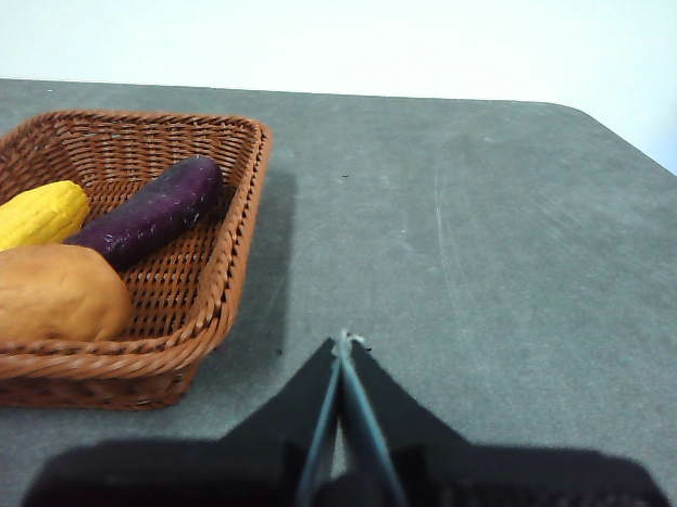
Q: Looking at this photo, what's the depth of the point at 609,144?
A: ~0.62 m
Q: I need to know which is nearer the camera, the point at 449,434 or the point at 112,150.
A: the point at 449,434
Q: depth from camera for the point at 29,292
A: ~0.22 m
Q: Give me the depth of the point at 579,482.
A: ~0.05 m
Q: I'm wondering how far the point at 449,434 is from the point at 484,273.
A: ~0.30 m
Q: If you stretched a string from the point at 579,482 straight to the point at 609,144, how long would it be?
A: ~0.67 m
